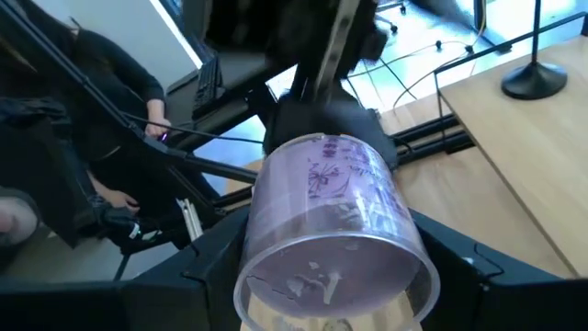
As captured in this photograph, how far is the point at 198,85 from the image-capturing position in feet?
3.854

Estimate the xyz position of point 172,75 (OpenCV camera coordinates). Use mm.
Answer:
(-1405, -993, 3265)

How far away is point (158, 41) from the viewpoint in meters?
3.040

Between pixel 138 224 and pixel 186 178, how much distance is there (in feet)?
0.878

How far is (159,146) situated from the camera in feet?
1.809

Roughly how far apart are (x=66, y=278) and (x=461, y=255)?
3.076 meters

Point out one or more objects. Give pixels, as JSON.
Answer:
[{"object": "clear purple-tinted glass jar", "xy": [333, 225]}]

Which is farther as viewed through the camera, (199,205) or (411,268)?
(199,205)

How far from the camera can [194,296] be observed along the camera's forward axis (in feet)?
0.175

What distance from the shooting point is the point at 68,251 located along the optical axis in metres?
2.624

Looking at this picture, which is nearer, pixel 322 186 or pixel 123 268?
pixel 322 186

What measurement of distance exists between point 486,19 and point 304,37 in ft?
9.152

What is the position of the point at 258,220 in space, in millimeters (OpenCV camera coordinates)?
(-11, 15, 81)

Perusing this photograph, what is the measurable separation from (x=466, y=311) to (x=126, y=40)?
11.907 ft

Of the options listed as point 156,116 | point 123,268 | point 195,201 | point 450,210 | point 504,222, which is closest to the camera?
point 504,222

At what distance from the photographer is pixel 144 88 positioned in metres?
1.144

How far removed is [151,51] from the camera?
3.067 metres

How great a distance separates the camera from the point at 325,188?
0.077 metres
